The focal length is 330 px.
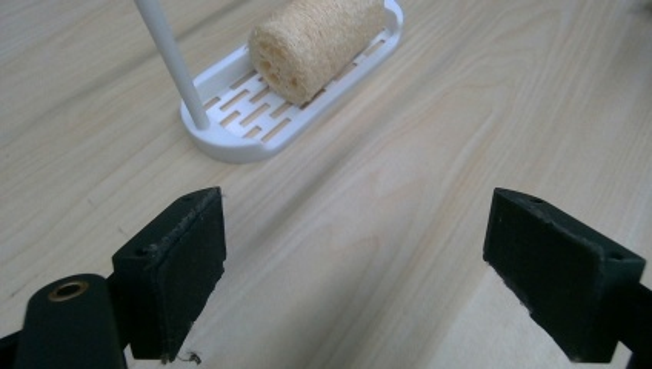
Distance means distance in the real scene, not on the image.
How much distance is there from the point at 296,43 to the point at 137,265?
0.138m

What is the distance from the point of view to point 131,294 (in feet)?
0.211

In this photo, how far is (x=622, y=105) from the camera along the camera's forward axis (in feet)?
0.679

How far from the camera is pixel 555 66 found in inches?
8.84

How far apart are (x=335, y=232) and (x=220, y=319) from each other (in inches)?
2.53

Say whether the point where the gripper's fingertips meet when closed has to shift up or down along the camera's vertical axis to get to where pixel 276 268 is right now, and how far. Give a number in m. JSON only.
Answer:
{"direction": "down", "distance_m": 0.031}

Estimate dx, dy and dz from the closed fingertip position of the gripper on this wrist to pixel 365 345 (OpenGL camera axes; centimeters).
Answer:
(0.7, -5.9, -2.5)

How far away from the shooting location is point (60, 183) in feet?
0.582

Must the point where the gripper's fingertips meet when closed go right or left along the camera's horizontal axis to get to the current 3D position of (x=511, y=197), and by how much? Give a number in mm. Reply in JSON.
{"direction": "right", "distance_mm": 39}

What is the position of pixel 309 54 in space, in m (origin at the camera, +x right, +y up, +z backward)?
(-0.008, 0.068, -0.173)

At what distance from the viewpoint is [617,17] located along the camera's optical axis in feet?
0.826

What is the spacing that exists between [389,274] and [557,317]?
0.084m

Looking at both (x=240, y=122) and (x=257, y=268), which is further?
(x=240, y=122)

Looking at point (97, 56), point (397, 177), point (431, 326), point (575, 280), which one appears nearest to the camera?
point (575, 280)

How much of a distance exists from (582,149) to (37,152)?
0.311 m

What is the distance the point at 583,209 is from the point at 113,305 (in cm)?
20.4

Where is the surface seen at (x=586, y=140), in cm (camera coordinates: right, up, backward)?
(15.2, 2.6, -19.3)

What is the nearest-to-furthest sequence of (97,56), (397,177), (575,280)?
(575,280) → (397,177) → (97,56)

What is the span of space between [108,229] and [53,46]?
0.161 m

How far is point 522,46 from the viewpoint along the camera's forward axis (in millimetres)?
235

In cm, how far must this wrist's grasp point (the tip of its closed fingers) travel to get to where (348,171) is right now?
7.0

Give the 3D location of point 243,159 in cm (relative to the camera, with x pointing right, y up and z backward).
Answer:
(-4.5, 1.4, -18.1)

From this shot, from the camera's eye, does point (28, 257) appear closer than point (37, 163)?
Yes

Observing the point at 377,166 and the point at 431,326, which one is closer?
the point at 431,326

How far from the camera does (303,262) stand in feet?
0.512

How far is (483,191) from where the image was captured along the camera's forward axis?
0.577 ft

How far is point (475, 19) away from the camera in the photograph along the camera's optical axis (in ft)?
0.822
